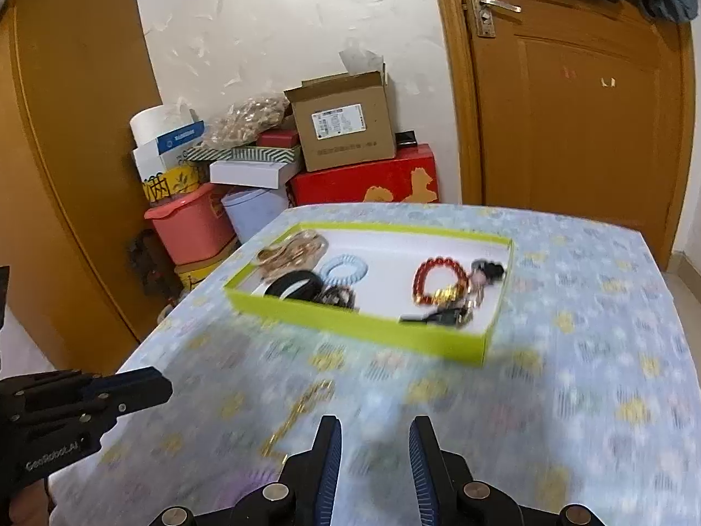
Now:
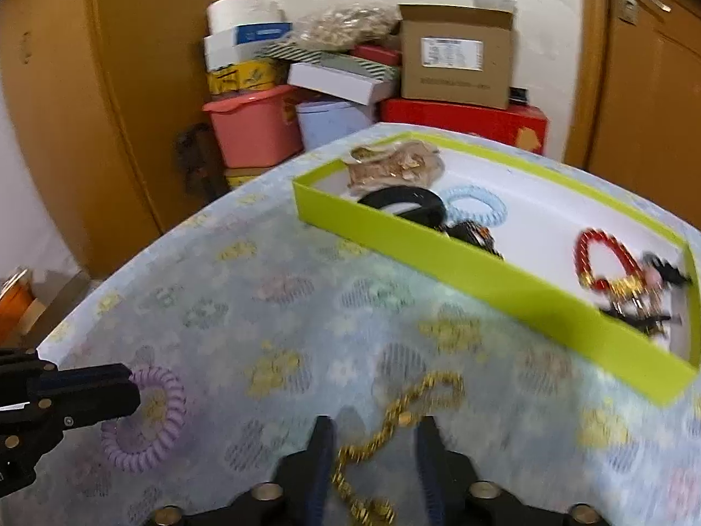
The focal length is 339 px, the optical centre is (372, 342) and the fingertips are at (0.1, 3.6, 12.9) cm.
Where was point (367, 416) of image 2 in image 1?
[282, 415]
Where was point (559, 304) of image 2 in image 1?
[380, 326]
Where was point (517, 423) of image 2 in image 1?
[364, 401]
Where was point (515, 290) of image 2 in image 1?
[360, 325]
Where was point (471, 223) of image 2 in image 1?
[339, 286]
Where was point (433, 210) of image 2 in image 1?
[314, 283]
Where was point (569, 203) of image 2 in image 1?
[416, 244]
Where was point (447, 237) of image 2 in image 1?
[317, 305]
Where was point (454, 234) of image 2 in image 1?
[325, 299]
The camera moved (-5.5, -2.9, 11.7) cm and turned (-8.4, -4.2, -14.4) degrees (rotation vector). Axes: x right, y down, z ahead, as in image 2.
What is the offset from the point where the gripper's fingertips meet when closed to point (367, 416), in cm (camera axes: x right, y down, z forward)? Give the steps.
In image 1: (282, 415)
Lens distortion: small
Corrected for the turn = (282, 415) rotated by (8.4, 4.2, 14.4) degrees = (300, 343)
Shift in y = 343 − 416 = -73 px
Pixels from centre = 343 − 342 = 1 px
Depth = (focal length × move down − pixels from centre × move ahead) ÷ shift = (339 × (-2.9) − 1 × 11.7) ÷ (-73) = (-983.1 − 11.7) ÷ (-73) = -994.8 ÷ (-73) = 13.6 cm
Right of the camera = (x − centre x) × depth ÷ focal length = (367 − 372) × 13.6 ÷ 339 = -0.2 cm
Down from the camera = (y − centre y) × depth ÷ focal length = (416 − 342) × 13.6 ÷ 339 = 3.0 cm
Offset = (right, down, depth) − fingertips = (-0.2, 3.0, 13.6) − (0.1, 3.6, 12.9) = (-0.3, -0.6, 0.7) cm
Would closing now pinch that exact spot? maybe
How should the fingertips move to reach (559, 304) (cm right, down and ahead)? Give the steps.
In image 1: (380, 326)
Lens distortion: too large to triangulate
Depth by eye ≈ 14.2 cm
Right of the camera ≈ 8.8 cm
Down from the camera ≈ -1.8 cm
Offset = (right, down, depth) − fingertips = (8.8, -1.8, 14.2) − (0.1, 3.6, 12.9) = (8.7, -5.4, 1.3) cm
Would closing now pinch that exact spot? no
